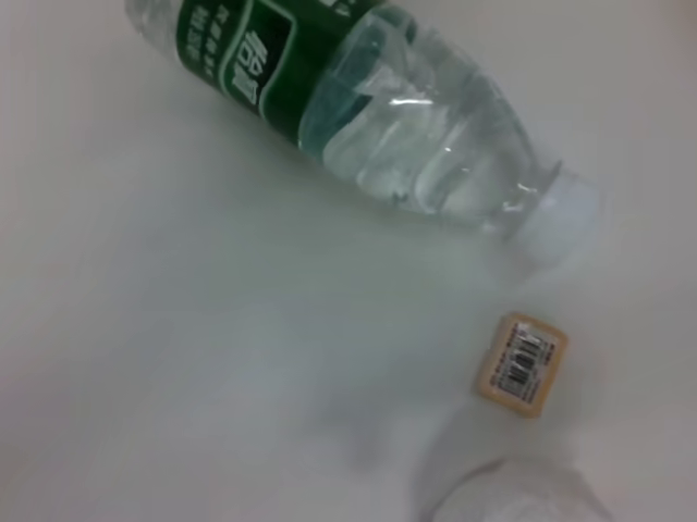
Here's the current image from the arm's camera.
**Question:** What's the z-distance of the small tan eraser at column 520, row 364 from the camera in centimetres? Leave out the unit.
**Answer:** 23.0

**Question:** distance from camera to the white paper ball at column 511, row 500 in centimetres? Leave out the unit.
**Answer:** 23.0

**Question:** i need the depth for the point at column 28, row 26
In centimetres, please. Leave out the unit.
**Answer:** 27.9

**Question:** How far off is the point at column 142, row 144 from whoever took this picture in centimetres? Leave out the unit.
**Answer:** 26.5

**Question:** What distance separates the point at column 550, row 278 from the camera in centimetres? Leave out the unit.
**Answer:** 24.9

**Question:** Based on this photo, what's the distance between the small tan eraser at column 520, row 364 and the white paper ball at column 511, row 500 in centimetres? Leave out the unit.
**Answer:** 4.7

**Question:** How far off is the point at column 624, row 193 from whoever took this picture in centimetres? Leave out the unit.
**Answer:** 25.6

